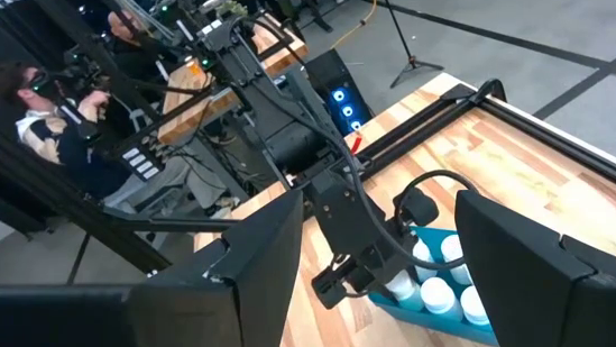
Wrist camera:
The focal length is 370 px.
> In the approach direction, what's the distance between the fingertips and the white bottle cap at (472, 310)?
It's 9.1 in.
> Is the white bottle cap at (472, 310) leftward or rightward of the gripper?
I'd say right.
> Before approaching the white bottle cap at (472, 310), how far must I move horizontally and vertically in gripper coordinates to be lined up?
Shift 5.0 in to the right and 10.6 in down.
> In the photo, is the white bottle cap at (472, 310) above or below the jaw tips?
In the photo, the white bottle cap at (472, 310) is below the jaw tips.
